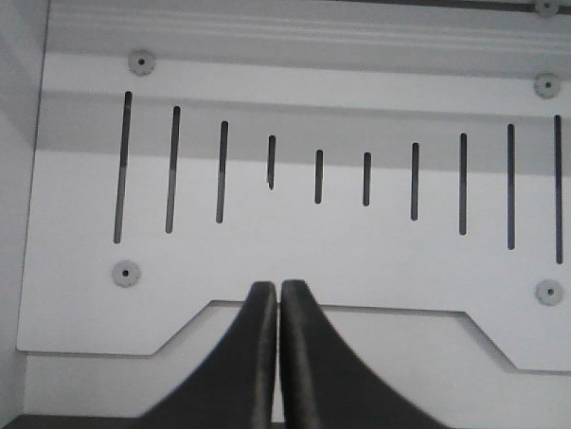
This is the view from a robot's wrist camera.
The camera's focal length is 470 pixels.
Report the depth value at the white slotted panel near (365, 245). Depth: 37.1 in.
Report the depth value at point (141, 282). Depth: 35.6 in.
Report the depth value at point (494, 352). Depth: 38.6 in.
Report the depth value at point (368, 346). Depth: 38.1 in.
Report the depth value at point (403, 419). Depth: 3.1 in.
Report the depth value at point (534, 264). Depth: 37.9 in.
